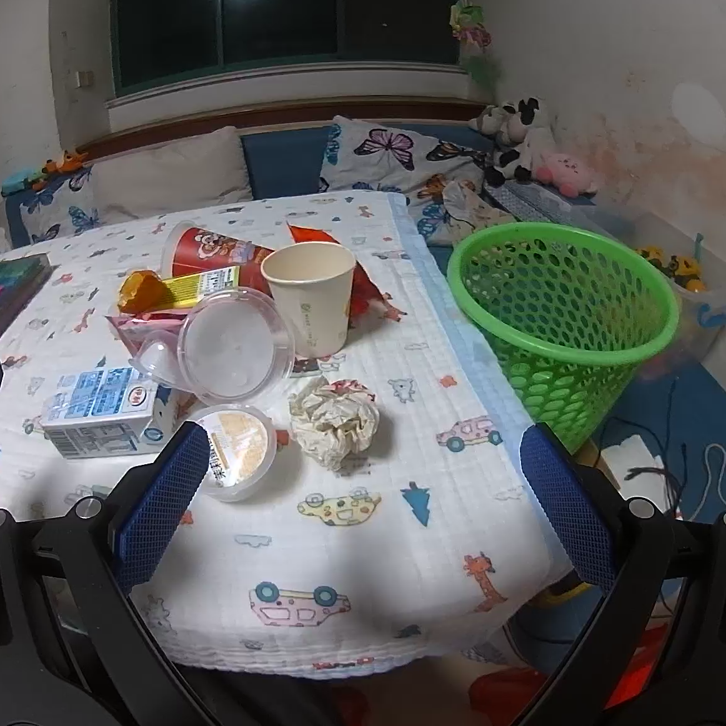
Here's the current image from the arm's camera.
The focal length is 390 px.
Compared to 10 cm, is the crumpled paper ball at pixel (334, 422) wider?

No.

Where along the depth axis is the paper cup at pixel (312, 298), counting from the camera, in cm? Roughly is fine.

29 cm from the camera.

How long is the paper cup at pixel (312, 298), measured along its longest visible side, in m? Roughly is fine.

Maybe 0.10 m.

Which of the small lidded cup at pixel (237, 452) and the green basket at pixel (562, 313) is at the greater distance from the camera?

My answer is the green basket.

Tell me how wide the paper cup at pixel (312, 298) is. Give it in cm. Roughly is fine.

About 6 cm, judging by the image.

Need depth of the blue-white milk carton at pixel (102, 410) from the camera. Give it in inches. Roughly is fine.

Looks like 9 in.

